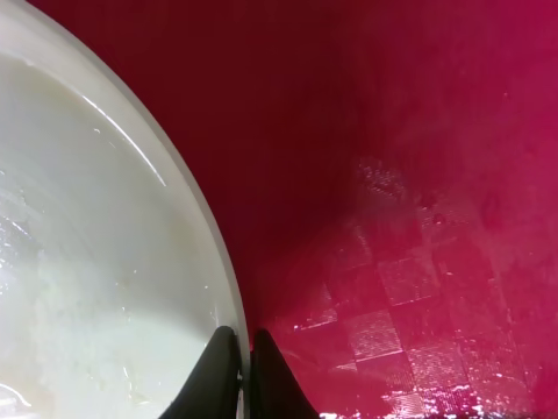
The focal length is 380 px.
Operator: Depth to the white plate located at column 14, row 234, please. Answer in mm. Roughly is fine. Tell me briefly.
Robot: Its depth is about 101 mm.
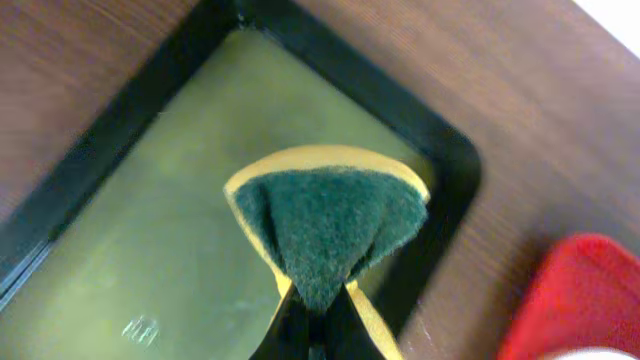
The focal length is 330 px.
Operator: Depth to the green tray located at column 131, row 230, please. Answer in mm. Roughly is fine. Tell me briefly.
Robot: Its depth is about 184 mm.
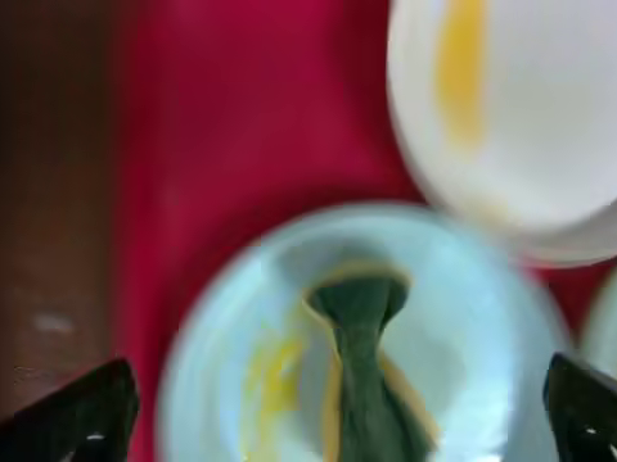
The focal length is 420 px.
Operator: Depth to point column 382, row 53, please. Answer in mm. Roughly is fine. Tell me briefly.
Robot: Its depth is about 203 mm.
